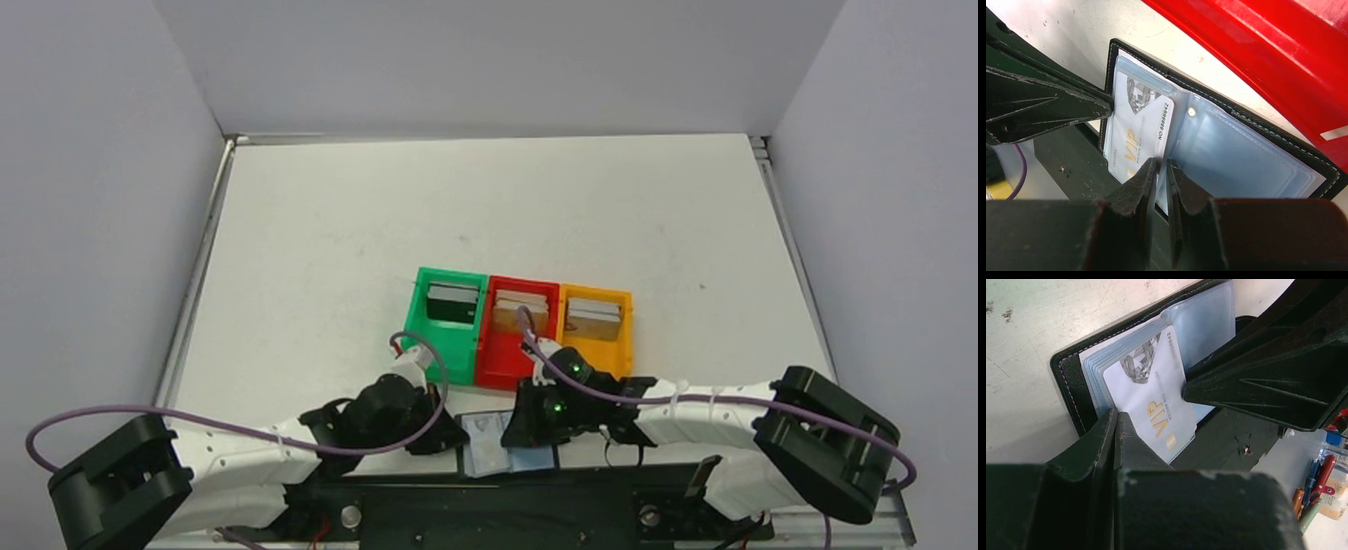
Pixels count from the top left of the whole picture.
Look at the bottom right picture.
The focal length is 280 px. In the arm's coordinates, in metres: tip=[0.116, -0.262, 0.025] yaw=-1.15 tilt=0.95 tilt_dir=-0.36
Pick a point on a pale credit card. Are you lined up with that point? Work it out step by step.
Pale credit card: pixel (1152, 388)
Going straight down, the gripper lands at: (1104, 411)
Error right in the image ≈ 0.028 m
Error up in the image ≈ 0.011 m
Image right, in the arm's axes = (cos(yaw), sin(yaw)) = (cos(-1.15), sin(-1.15)) = (0.408, -0.913)
Image up, in the arm's axes = (-sin(yaw), cos(yaw)) = (0.913, 0.408)
Move = error right × image right + error up × image up = 0.028 × (0.408, -0.913) + 0.011 × (0.913, 0.408) = (0.021, -0.021) m
Target = tip + move = (0.116, -0.262) + (0.021, -0.021) = (0.137, -0.283) m
Length of the move = √(0.021² + (-0.021)²) = 0.030 m
Lined up (within 0.02 m)? 0.030 ≥ 0.02, so no
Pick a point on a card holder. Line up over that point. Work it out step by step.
Card holder: pixel (1065, 382)
Going straight down, the gripper lands at: (1104, 411)
Error right in the image ≈ -0.025 m
Error up in the image ≈ 0.022 m
Image right, in the arm's axes = (cos(yaw), sin(yaw)) = (cos(-1.15), sin(-1.15)) = (0.408, -0.913)
Image up, in the arm's axes = (-sin(yaw), cos(yaw)) = (0.913, 0.408)
Move = error right × image right + error up × image up = -0.025 × (0.408, -0.913) + 0.022 × (0.913, 0.408) = (0.010, 0.032) m
Target = tip + move = (0.116, -0.262) + (0.010, 0.032) = (0.126, -0.230) m
Length of the move = √(0.010² + 0.032²) = 0.034 m
Lined up before the move (within 0.02 m)? 0.034 ≥ 0.02, so no
